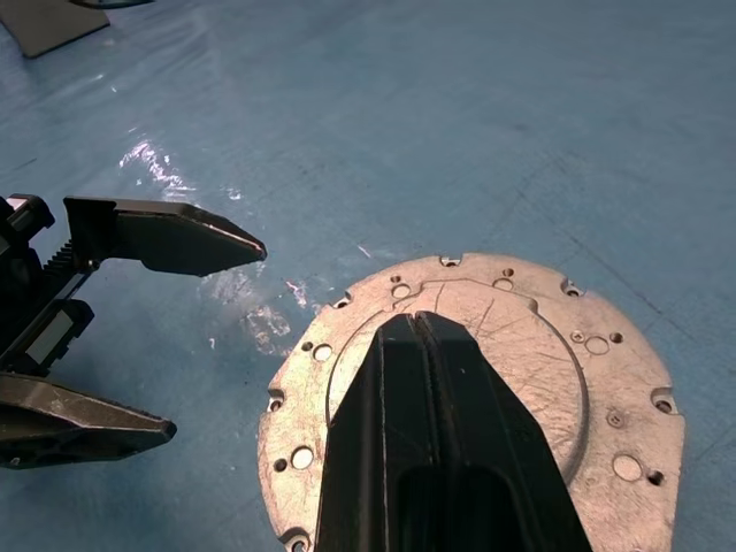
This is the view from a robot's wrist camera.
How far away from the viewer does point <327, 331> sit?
0.134 metres
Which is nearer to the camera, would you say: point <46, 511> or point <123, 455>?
point <123, 455>
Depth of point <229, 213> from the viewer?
0.251 metres
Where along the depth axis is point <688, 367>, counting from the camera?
0.139 metres
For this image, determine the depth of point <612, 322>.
0.119 metres
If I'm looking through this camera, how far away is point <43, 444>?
0.120 metres
